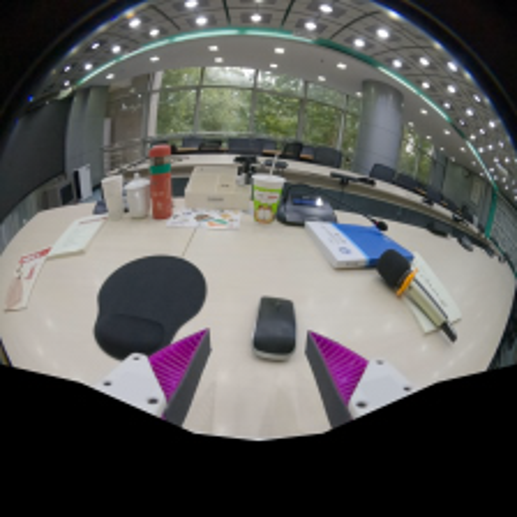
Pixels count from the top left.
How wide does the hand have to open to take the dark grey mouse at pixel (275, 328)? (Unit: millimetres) 49mm
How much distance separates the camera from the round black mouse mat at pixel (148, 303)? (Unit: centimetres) 28.5cm
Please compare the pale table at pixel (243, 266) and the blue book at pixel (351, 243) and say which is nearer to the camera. the pale table
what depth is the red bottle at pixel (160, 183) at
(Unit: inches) 19.7in
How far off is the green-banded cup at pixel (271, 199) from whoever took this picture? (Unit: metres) 0.522m
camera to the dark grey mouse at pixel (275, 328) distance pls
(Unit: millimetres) 251mm
